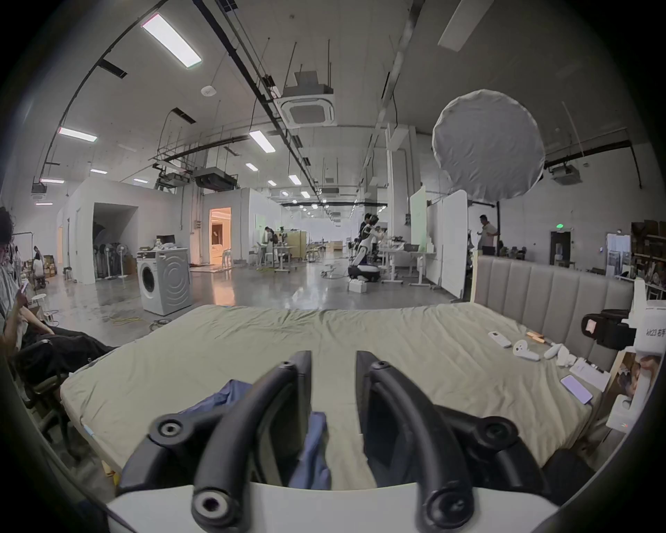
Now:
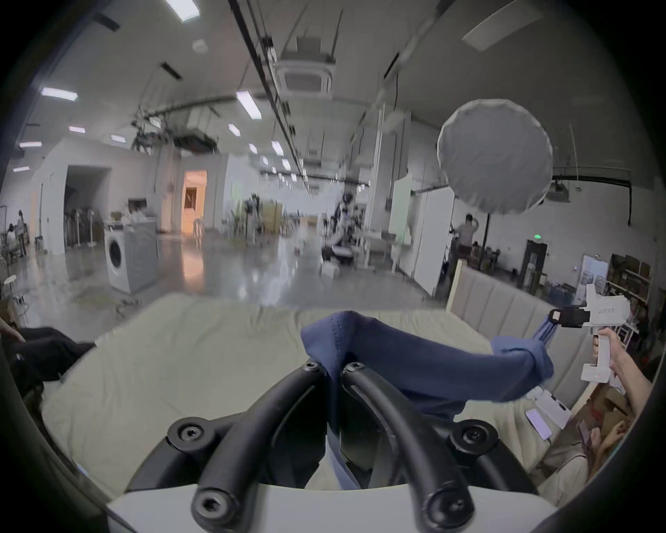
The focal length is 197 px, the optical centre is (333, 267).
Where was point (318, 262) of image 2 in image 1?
[346, 281]
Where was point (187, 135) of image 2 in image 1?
[207, 173]
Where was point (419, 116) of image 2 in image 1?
[424, 130]
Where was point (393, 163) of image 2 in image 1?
[406, 178]
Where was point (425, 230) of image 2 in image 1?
[446, 237]
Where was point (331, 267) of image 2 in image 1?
[358, 283]
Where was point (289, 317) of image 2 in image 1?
[315, 315]
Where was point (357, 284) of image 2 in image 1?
[386, 296]
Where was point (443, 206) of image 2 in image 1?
[458, 209]
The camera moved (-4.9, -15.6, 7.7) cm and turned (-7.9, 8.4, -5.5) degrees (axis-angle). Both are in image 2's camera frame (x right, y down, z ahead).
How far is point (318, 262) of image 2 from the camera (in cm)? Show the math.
In image 1: (346, 281)
Lens distortion: small
Without the rotation = (346, 281) rotated by (7.9, -8.4, 5.5) degrees = (317, 254)
Disparity in y = 254 - 262 = -8 px, too small to triangulate
Depth ≈ 429.7 cm
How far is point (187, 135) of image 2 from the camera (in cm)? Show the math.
In image 1: (207, 173)
Lens distortion: too large to triangulate
Depth ≈ 416.1 cm
